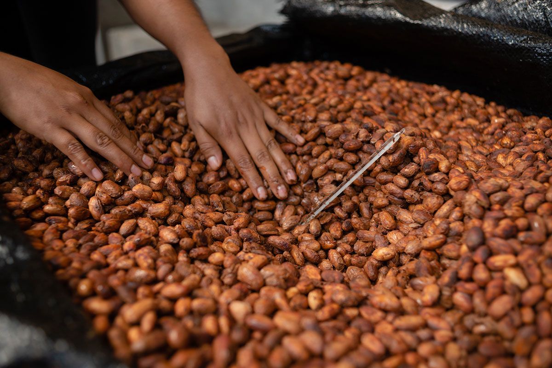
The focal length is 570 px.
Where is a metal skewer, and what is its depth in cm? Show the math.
Position in the image: (353, 176)
Opposite edges: (300, 224), (403, 129)
Size in pixels = sqrt((403 - 300)^2 + (224 - 129)^2) = 140 px
Physical size ≈ 14.5 cm
Distance from the camera = focal length * physical size / size in pixels = 570 * 14.5 / 140 = 59.0 cm
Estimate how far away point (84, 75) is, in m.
0.661
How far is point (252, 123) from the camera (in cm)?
62.9
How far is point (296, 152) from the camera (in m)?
0.634
